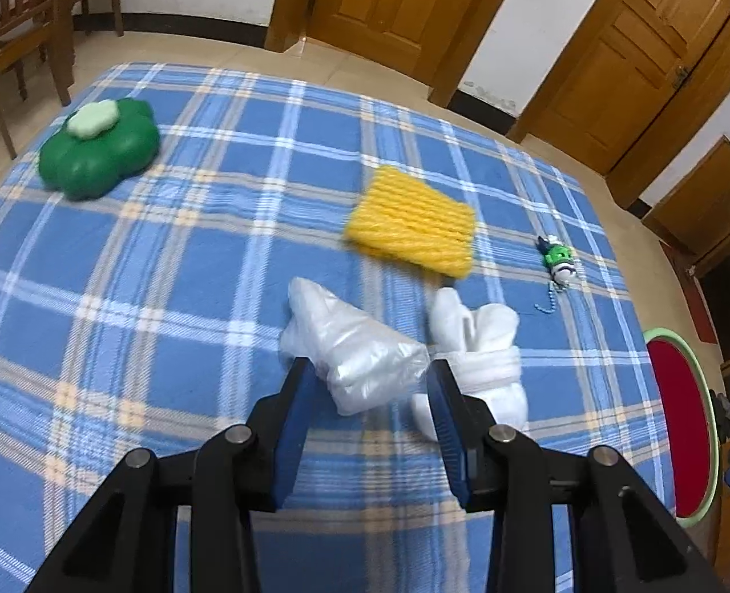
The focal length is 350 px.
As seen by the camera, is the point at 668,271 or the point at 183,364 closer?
the point at 183,364

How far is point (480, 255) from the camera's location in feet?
0.779

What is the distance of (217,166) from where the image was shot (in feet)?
0.689

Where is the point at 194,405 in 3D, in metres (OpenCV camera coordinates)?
(-0.076, 0.049, 0.139)

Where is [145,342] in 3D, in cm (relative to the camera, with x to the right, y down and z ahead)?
(-10.5, 2.3, 14.4)

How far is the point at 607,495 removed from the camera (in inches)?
2.02

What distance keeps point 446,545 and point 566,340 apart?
163 millimetres

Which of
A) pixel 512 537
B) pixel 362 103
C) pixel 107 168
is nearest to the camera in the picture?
pixel 512 537

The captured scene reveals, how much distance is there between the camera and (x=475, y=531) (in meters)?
0.141

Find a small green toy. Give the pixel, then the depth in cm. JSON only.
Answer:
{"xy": [558, 260], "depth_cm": 24.4}

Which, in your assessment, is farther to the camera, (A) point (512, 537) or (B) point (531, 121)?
(B) point (531, 121)

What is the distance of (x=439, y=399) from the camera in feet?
0.329

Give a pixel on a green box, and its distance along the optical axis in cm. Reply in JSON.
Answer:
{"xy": [100, 149], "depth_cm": 15.8}

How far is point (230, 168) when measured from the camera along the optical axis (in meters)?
0.212

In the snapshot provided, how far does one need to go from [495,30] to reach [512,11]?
0.131 m

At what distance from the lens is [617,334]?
24.5 cm

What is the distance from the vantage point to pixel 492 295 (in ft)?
0.728

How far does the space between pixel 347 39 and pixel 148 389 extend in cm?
202.0

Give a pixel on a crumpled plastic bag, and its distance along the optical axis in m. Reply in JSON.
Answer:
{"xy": [351, 351], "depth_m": 0.131}

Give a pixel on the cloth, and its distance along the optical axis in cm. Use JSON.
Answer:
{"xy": [152, 300], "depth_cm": 15.5}

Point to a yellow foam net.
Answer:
(414, 223)

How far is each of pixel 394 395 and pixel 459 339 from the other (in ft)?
0.155
